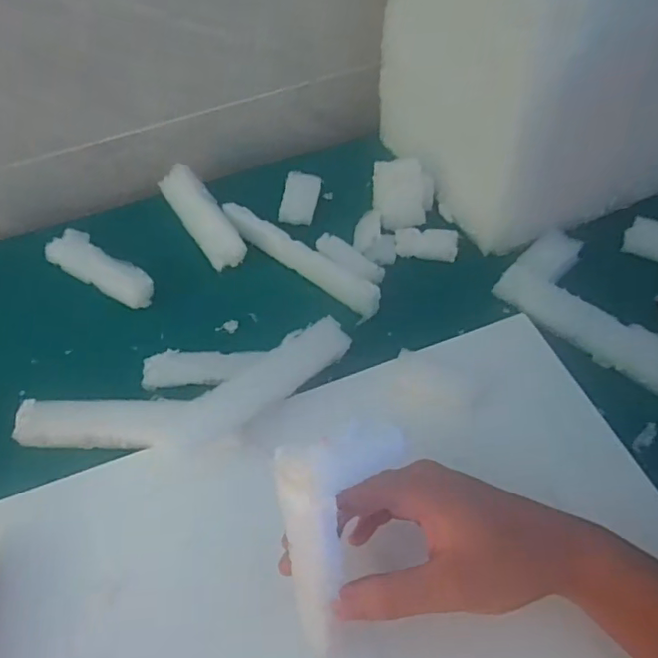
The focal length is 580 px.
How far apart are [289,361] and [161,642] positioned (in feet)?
0.644

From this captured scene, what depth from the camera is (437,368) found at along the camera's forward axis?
1.424 feet

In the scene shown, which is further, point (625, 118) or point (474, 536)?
point (625, 118)

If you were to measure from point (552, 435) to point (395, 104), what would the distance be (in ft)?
1.133

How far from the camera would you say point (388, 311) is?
19.45 inches

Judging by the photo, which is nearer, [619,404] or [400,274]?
[619,404]

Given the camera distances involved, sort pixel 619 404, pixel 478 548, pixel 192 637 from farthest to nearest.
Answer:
pixel 619 404, pixel 192 637, pixel 478 548

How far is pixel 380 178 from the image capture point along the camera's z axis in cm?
51.7

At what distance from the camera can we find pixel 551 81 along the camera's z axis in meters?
0.393

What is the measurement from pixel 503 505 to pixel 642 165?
14.70 inches

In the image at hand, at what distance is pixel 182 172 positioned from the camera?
0.562 meters

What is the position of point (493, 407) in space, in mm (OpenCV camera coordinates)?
(119, 56, 415)

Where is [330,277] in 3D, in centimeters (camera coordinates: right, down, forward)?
(0.1, -4.4, 49.5)

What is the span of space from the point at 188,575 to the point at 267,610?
5.7 cm

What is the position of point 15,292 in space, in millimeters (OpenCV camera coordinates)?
(-282, -33, 518)

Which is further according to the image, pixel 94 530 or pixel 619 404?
pixel 619 404

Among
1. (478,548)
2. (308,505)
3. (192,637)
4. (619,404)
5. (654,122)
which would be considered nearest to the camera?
(308,505)

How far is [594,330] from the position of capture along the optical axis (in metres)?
0.451

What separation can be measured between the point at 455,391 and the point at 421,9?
319 mm

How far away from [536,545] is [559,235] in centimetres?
31.6

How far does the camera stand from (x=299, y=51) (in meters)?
0.572

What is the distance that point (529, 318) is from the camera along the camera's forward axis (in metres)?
0.471

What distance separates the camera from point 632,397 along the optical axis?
0.426 metres
